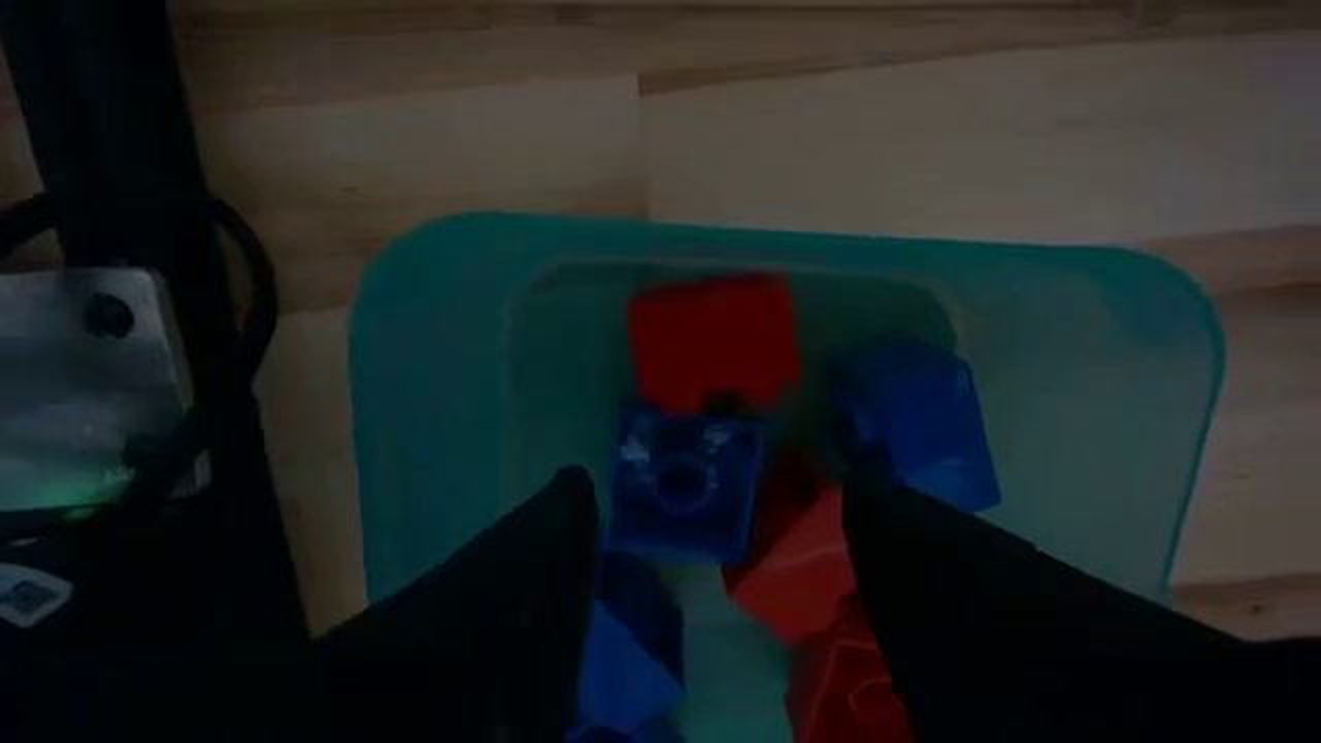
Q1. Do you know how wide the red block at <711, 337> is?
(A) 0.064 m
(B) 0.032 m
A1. B

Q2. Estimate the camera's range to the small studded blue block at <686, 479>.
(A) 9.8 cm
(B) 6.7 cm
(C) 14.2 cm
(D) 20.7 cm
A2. C

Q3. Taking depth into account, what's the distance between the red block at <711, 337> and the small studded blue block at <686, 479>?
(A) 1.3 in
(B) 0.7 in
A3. A

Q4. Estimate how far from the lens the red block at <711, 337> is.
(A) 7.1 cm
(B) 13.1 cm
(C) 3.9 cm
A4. B

